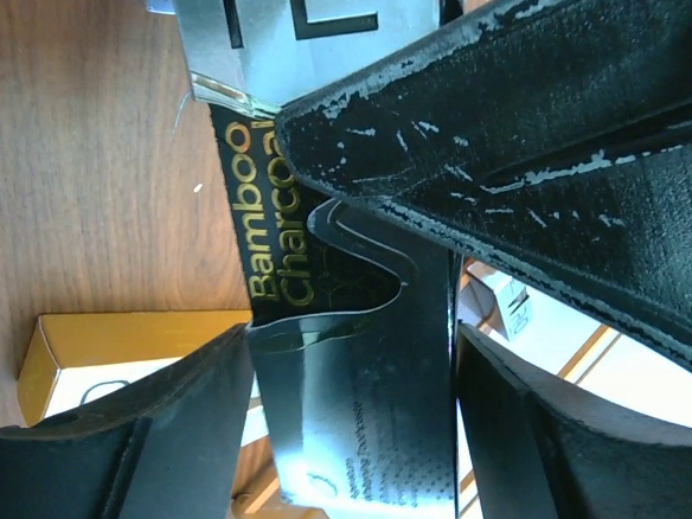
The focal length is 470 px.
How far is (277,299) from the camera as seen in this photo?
0.102 m

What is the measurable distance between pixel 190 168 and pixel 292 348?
0.558 feet

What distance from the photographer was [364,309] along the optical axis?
0.098 m

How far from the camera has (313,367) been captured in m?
0.105

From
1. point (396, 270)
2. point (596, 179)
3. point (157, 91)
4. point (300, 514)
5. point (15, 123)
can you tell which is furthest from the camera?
point (300, 514)

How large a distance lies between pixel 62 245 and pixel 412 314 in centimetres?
19.9

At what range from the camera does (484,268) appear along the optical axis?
0.480 meters

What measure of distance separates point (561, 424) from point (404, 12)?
0.066 meters

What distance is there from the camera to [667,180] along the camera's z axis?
2.47 inches

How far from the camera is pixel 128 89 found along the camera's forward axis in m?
0.204

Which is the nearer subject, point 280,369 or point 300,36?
point 300,36

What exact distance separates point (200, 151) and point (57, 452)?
0.214 meters

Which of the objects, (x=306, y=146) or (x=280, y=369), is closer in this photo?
(x=306, y=146)

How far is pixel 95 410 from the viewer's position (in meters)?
0.072

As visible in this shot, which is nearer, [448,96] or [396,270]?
[448,96]

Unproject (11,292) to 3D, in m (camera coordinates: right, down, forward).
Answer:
(-0.158, 0.015, 0.221)

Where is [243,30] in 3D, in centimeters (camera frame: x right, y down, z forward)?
(-1.8, -4.0, 8.1)

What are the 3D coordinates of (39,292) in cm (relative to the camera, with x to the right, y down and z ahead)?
(-15.1, 1.6, 23.0)

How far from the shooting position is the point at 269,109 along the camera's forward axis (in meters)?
0.086

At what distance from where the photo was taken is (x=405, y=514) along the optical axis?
0.377 feet

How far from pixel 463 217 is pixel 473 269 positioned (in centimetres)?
42.4

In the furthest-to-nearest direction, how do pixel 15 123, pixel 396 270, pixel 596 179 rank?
pixel 15 123 > pixel 396 270 > pixel 596 179
